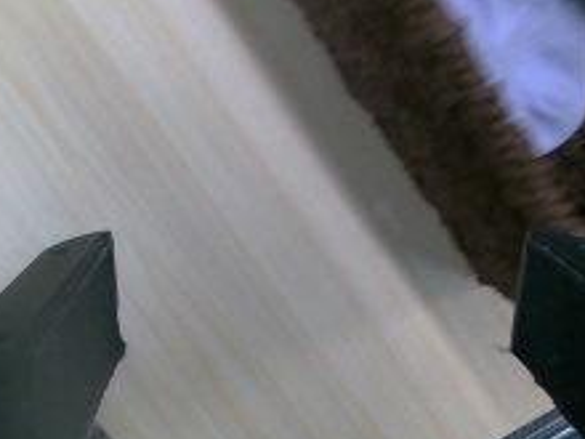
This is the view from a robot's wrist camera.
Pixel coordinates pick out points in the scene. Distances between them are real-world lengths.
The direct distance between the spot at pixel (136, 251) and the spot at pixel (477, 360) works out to 16.6 centimetres.
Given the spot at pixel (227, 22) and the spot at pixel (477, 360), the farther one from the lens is the spot at pixel (477, 360).
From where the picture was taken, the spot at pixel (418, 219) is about 25.7 centimetres away.
